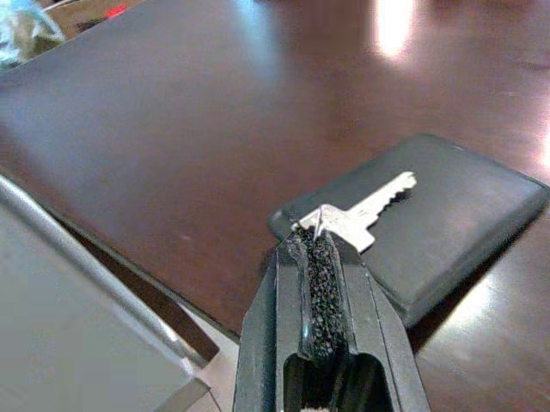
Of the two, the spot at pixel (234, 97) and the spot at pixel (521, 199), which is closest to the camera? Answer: The spot at pixel (521, 199)
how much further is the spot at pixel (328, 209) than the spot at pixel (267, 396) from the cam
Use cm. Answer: ~6.5 cm
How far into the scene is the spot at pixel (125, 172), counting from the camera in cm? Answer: ~20.8 cm
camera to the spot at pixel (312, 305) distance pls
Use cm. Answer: ~7.5 cm
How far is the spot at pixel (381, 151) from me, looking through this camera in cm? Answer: ~17.5 cm
